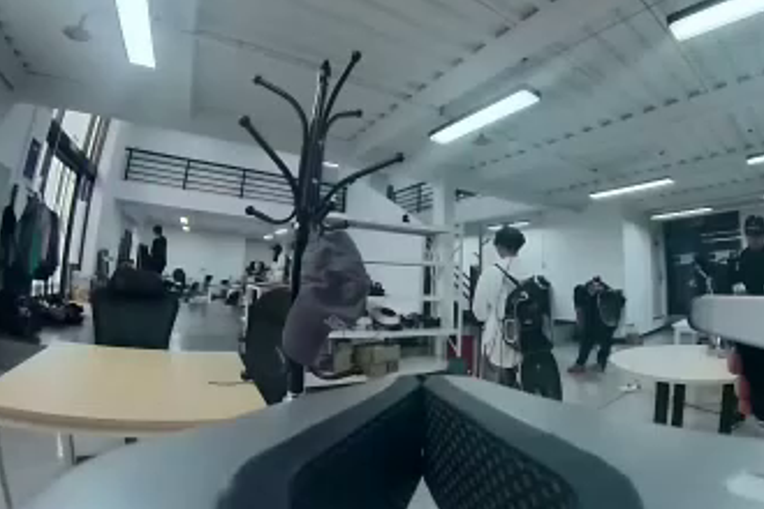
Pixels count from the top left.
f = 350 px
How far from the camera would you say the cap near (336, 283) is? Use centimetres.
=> 65.7 centimetres
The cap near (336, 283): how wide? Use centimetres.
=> 13.4 centimetres
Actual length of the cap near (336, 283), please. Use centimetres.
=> 26.4 centimetres
